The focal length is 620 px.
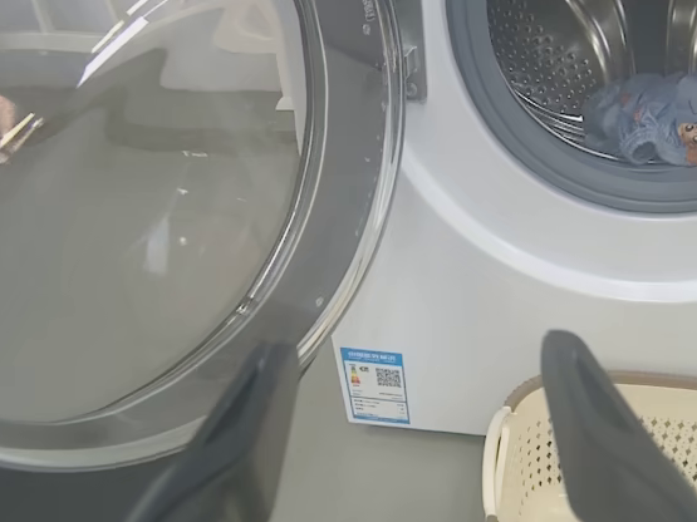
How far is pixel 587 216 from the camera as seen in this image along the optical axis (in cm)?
47.5

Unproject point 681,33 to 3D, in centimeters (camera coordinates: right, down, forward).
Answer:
(39.2, -27.0, 66.5)

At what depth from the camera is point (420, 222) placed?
505 millimetres

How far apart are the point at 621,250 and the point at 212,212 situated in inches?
13.12

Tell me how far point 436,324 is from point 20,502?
0.36 metres

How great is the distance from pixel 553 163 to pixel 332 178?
0.20 meters

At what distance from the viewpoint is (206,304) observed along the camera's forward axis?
13.54 inches

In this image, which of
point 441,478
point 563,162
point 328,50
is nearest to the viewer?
point 328,50

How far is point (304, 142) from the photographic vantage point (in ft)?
1.15

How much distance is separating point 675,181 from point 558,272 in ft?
0.39

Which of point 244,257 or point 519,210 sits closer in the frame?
point 244,257

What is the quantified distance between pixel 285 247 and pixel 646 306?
1.022ft

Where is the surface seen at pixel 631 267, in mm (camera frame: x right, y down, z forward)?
(237, 7, 486)

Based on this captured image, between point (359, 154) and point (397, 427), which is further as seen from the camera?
point (397, 427)

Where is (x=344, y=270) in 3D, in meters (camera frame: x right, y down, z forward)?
(-0.001, 0.005, 0.324)

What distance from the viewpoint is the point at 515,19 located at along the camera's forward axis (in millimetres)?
678

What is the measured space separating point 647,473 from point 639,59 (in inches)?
29.86

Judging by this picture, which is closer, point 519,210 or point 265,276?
point 265,276

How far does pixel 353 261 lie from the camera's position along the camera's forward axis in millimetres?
320

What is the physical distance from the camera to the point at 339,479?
25.58 inches

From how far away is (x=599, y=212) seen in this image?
1.543ft

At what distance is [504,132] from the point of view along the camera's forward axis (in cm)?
45.6

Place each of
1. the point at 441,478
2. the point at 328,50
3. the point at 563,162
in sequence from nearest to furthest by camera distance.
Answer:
the point at 328,50, the point at 563,162, the point at 441,478
